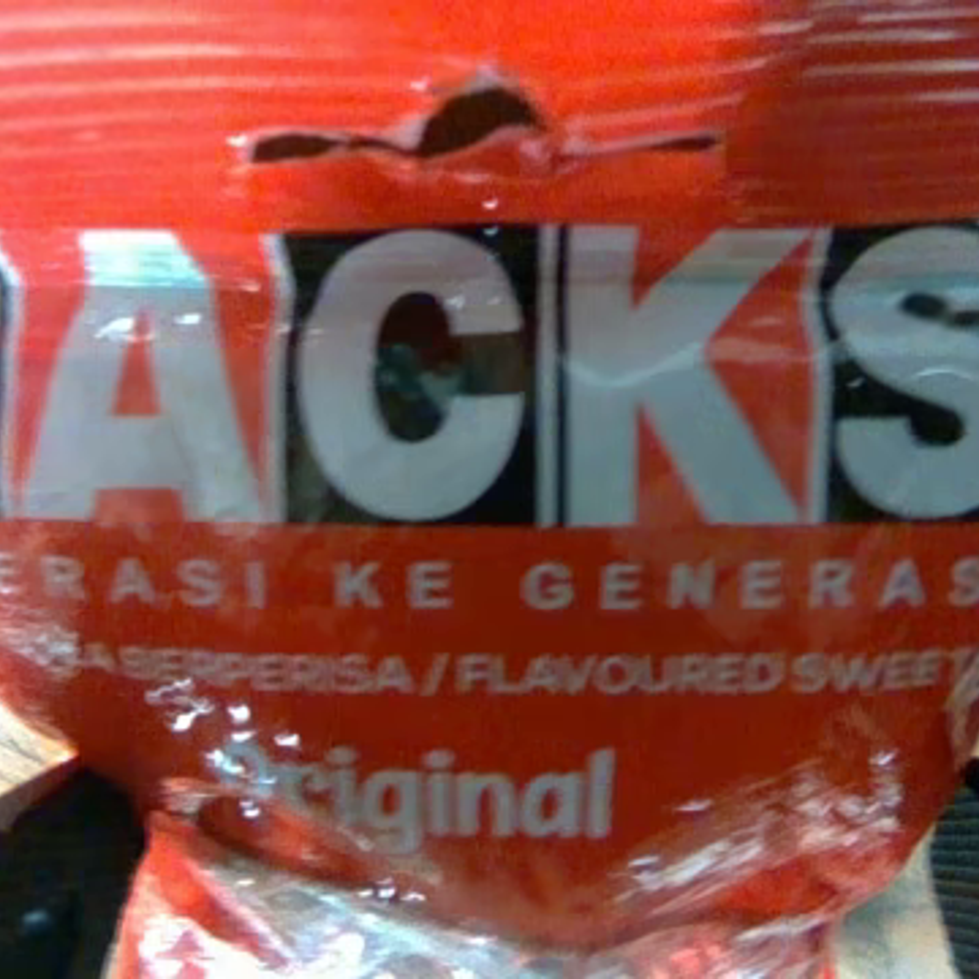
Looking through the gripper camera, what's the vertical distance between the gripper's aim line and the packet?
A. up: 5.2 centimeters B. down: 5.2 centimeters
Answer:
A.
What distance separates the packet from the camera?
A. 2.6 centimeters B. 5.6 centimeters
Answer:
B.
